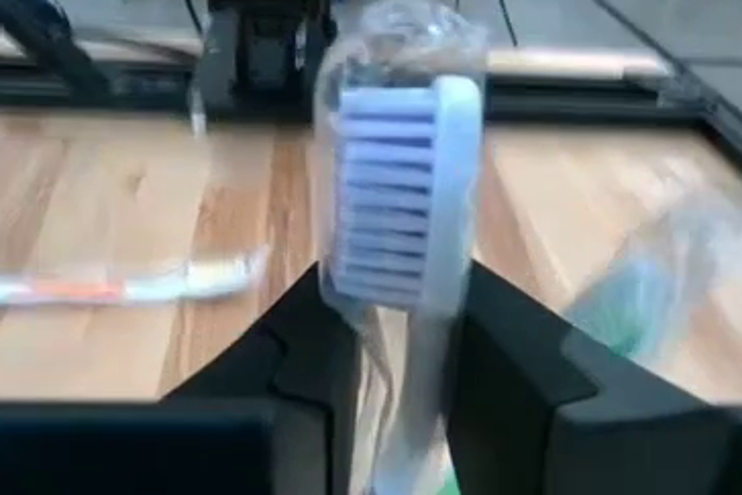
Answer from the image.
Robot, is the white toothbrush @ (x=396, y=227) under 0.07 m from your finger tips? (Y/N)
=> Y.
